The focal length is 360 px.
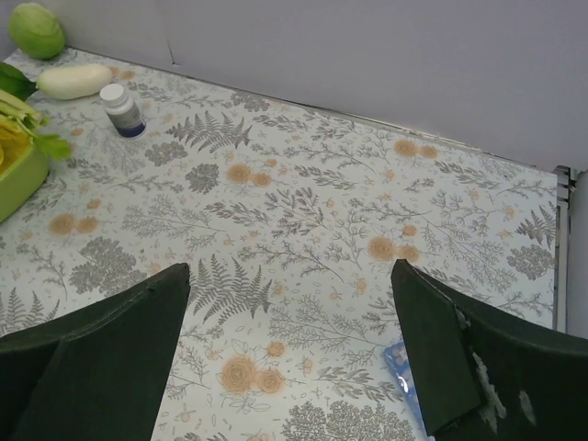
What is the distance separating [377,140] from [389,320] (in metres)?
0.32

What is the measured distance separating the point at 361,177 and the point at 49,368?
566 millimetres

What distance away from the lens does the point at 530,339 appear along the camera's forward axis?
0.07 meters

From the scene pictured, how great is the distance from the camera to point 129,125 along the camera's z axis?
24.52 inches

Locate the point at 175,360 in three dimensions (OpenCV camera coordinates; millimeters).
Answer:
(-153, 175, 463)

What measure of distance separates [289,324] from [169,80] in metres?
0.54

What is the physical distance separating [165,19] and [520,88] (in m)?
0.61

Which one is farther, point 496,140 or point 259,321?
point 496,140

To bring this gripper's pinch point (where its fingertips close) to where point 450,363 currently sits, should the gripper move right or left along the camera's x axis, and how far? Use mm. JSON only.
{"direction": "right", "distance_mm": 43}

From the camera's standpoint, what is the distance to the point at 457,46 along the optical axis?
0.51 metres

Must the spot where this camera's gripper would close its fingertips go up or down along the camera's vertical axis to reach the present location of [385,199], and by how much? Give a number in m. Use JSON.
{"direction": "up", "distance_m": 0.059}

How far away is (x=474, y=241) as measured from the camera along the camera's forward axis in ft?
1.77

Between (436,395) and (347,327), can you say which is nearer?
(436,395)

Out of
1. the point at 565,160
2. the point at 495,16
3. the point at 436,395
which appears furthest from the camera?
the point at 565,160

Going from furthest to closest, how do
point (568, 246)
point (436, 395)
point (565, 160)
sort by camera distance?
point (565, 160), point (568, 246), point (436, 395)

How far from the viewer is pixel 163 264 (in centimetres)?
52.8

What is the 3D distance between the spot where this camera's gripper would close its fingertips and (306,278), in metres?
0.37

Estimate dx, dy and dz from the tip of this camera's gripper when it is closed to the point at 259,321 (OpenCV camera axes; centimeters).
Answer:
(-4.6, 11.1, 33.7)

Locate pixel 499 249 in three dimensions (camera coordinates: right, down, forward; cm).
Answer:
(30.5, 3.7, 53.4)

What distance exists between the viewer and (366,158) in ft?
2.03

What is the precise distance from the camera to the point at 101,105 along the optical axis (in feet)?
2.26

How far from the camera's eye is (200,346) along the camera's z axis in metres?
0.47

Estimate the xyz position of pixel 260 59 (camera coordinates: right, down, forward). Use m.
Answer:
(-0.061, -0.299, 0.651)

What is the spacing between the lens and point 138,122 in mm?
632

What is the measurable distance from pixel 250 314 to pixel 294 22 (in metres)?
0.45

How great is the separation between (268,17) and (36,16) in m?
0.49
